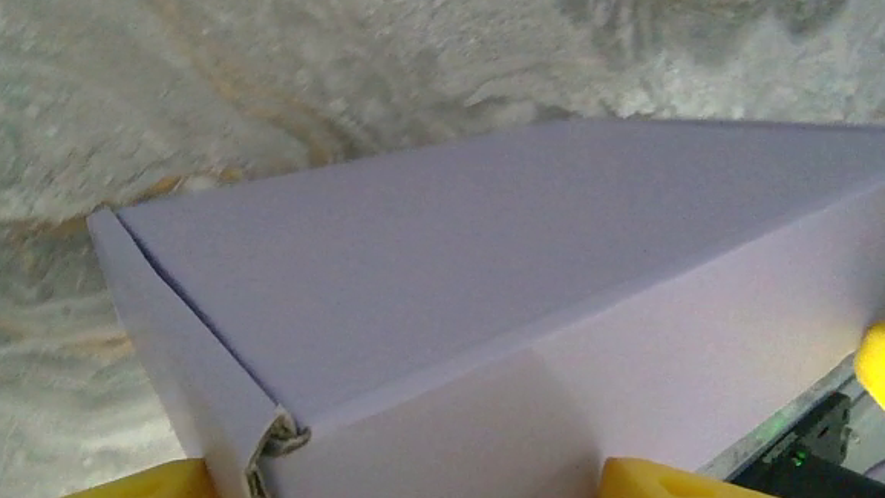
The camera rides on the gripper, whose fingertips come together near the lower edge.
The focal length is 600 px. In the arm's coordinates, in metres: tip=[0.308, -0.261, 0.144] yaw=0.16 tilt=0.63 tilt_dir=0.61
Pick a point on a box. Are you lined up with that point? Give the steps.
Box: at (487, 268)
Spot straight below the gripper: (410, 495)
Error right in the picture ~ 0.016 m
Error up in the picture ~ 0.034 m
Picture right, in the arm's axes = (cos(yaw), sin(yaw)) = (cos(0.16), sin(0.16)) = (0.987, 0.159)
Picture up, in the arm's axes = (-sin(yaw), cos(yaw)) = (-0.159, 0.987)
Move = error right * picture right + error up * picture up = 0.016 * (0.987, 0.159) + 0.034 * (-0.159, 0.987) = (0.010, 0.036) m
Target = tip + move = (0.308, -0.261) + (0.010, 0.036) = (0.318, -0.225) m
Length of the move = sqrt(0.010**2 + 0.036**2) = 0.037 m
Lined up (within 0.02 m)? 0.037 >= 0.02, so no
